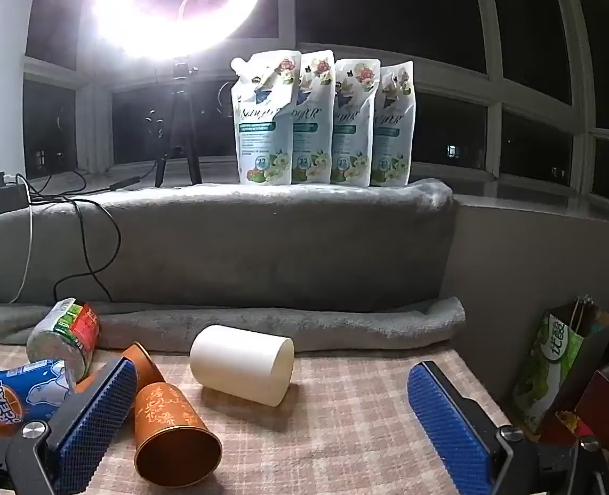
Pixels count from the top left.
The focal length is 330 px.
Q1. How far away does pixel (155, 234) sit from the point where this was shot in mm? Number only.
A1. 390

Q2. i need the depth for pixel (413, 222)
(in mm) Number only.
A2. 430

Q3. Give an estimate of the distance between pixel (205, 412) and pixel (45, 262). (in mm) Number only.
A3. 327

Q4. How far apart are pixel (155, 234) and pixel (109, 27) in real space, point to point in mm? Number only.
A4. 352

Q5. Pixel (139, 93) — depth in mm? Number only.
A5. 1006

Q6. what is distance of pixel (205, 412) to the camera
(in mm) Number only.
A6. 301

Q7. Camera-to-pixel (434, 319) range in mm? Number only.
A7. 410

